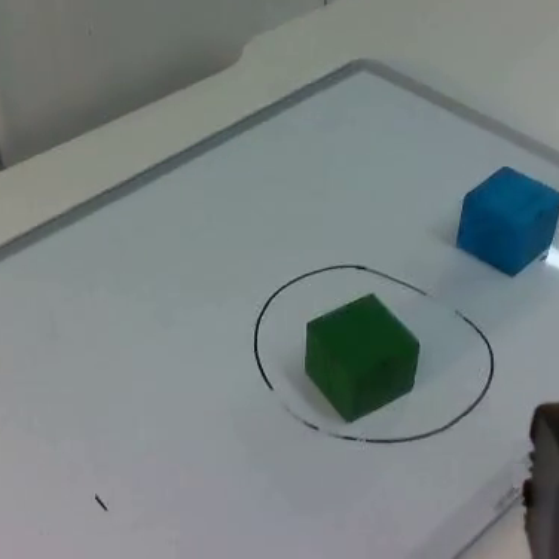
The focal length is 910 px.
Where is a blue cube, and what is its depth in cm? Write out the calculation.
Pixel: (510, 213)
Edges: (464, 198), (551, 241)
Span in the image = √((551 - 464)² + (241 - 198)²) = 97 px
True span ≈ 7.2 cm
Distance = focal length × true span / span in the image = 910 × 7.2 / 97 = 67.5 cm
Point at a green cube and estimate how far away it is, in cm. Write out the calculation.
Pixel: (362, 362)
Edges: (335, 309), (387, 403)
Span in the image = √((387 - 335)² + (403 - 309)²) = 107 px
True span ≈ 6.6 cm
Distance = focal length × true span / span in the image = 910 × 6.6 / 107 = 56.1 cm
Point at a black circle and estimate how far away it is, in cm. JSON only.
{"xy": [335, 268], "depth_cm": 66.0}
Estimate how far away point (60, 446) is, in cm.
55.2
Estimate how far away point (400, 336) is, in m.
0.542
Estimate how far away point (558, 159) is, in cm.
74.9
